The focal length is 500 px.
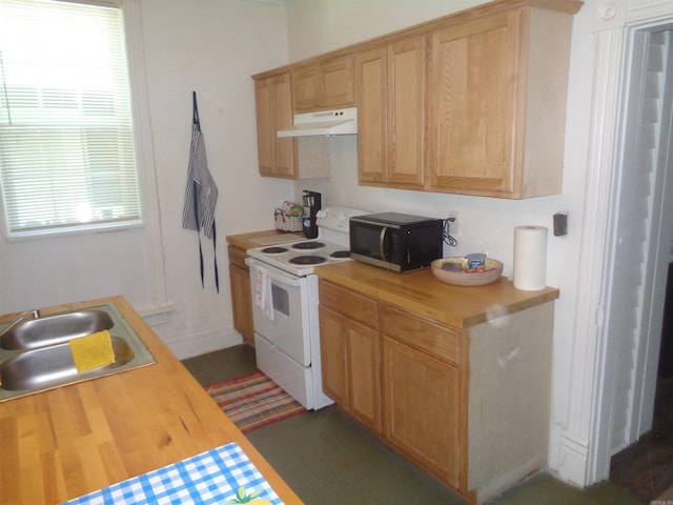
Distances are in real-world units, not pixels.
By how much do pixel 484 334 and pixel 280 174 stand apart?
2207 millimetres

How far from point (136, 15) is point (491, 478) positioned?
3556mm

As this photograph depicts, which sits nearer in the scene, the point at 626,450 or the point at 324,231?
the point at 626,450

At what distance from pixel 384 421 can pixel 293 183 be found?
7.66 feet

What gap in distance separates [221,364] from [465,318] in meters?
2.42

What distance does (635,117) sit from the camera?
82.5 inches

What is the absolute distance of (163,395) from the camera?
1.52 metres

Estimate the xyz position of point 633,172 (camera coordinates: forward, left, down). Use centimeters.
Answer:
(215, -128, -35)

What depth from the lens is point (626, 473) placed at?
7.98 feet

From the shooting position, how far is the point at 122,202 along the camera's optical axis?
3.58 metres

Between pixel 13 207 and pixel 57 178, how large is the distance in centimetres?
32

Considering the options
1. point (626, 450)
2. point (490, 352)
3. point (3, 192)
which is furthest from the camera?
point (3, 192)

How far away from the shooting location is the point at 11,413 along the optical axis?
145 centimetres

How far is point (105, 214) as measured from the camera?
11.6ft

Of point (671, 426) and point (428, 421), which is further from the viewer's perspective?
point (671, 426)

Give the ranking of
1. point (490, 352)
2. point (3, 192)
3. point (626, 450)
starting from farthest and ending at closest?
point (3, 192) > point (626, 450) > point (490, 352)

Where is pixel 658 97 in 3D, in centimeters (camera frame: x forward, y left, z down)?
(221, -143, -69)

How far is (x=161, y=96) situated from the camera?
3613mm

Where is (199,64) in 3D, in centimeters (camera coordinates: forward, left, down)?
(374, 103, -140)

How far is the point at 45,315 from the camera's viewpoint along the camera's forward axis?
223 centimetres

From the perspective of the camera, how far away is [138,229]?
366cm

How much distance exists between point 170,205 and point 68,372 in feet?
6.62
